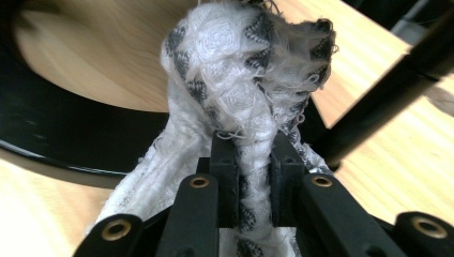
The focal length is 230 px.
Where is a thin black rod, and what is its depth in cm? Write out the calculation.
Position in the image: (395, 85)
Endpoints: (382, 77), (408, 104)
Apparent size = √((408 − 382)² + (104 − 77)²) = 37 px
True size ≈ 1.4 cm
Depth = focal length × true size ÷ apparent size = 230 × 1.4 ÷ 37 = 8.7 cm
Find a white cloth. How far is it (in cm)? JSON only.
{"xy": [246, 107], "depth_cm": 8.0}
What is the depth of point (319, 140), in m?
0.11
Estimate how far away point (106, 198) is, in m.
0.10
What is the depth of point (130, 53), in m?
0.16
